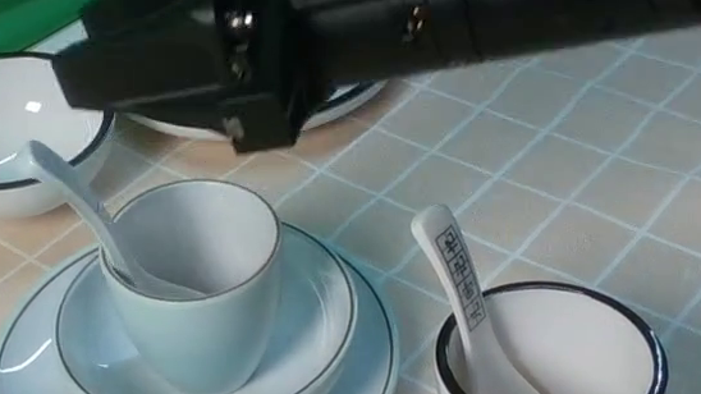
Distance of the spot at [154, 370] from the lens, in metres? 0.499 metres.
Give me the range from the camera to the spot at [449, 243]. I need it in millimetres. 420 millimetres.
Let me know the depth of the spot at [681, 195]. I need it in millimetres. 603 millimetres.
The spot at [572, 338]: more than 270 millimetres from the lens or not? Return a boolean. True
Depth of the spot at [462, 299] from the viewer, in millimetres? 425 millimetres.
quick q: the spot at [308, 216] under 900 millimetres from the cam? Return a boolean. True
